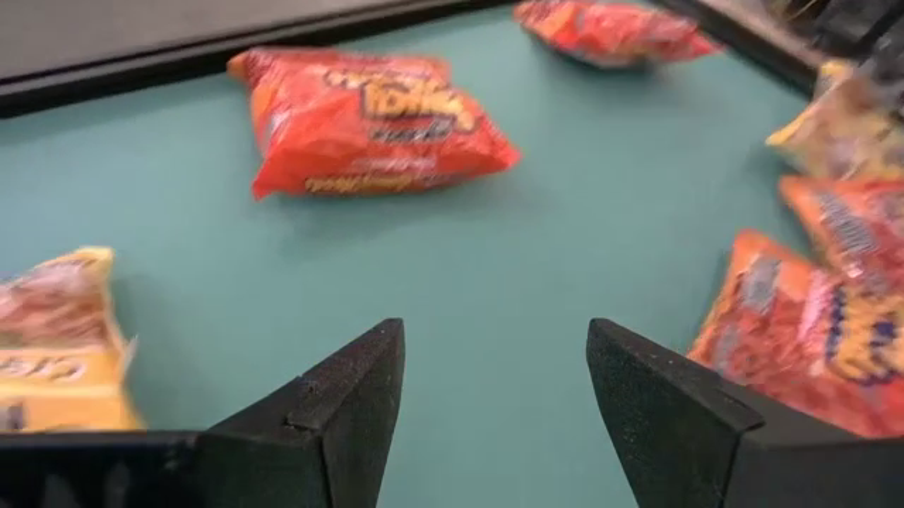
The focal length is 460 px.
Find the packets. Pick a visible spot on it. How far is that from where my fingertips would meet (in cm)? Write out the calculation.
Where the fingertips would meet: at (498, 338), depth ≈ 11.0 cm
Packets: at (366, 120), depth ≈ 24.6 cm
Ahead = object depth - fingertip depth = 24.6 - 11.0 = 13.6 cm
Right of the fingertips ≈ -5.8 cm
Down from the fingertips ≈ -9.4 cm
Distance = √(ahead² + right² + down²) = √(13.6² + (-5.8)² + (-9.4)²) = 17.5 cm
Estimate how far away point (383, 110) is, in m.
0.252
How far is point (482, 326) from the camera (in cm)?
23.3
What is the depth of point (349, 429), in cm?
6.9
